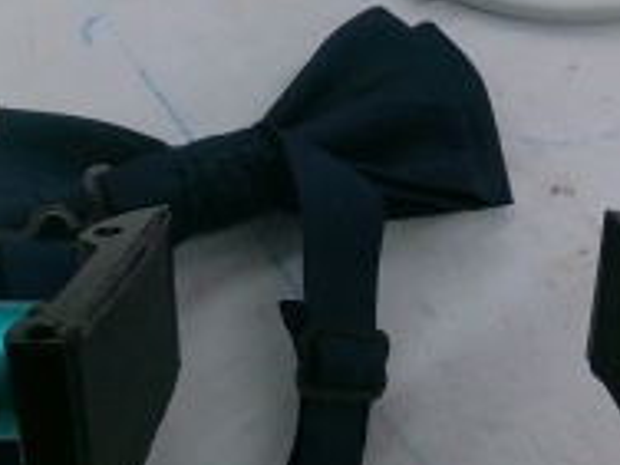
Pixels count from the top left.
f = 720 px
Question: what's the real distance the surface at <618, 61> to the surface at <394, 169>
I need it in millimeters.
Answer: 69mm

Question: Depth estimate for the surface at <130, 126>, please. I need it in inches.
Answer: 6.5in

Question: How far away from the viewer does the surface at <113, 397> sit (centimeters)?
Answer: 7.7cm

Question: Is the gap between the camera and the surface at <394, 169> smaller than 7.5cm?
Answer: no

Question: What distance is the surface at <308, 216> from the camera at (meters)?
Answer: 0.124m

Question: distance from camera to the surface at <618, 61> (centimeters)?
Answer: 17.3cm

